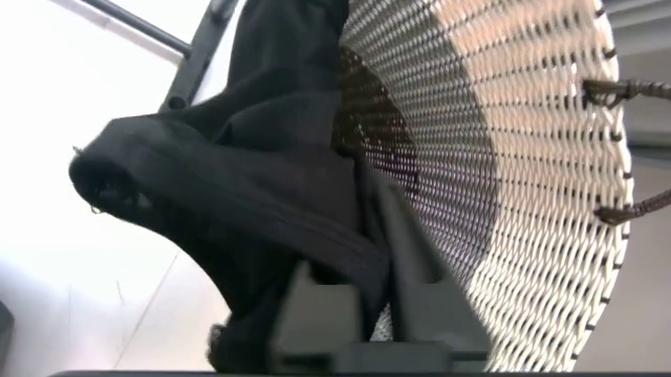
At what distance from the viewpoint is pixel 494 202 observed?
17.94 inches

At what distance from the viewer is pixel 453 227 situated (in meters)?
0.509

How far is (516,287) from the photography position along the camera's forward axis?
41.3 cm

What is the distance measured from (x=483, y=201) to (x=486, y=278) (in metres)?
0.103

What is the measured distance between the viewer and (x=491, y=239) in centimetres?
45.7

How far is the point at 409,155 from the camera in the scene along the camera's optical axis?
21.35 inches

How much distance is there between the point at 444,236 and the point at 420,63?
0.258m

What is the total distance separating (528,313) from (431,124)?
0.267 metres

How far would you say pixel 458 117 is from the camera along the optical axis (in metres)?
0.436

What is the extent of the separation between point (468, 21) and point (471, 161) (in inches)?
7.57

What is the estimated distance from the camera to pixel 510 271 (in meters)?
0.425

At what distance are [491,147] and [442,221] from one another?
5.78 inches

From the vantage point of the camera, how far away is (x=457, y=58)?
0.374 meters

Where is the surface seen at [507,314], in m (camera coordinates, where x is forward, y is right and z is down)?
(0.408, 0.212, 0.157)

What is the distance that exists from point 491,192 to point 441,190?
7.9 cm

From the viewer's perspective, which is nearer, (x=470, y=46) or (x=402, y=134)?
(x=470, y=46)

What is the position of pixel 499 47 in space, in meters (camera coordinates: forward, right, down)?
(0.334, 0.165, -0.137)

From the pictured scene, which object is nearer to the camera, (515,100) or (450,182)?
(515,100)

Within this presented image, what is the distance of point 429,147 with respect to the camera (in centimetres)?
50.8

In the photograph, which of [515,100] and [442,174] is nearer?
[515,100]

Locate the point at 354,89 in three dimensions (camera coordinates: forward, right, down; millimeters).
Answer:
(500, 32, -142)
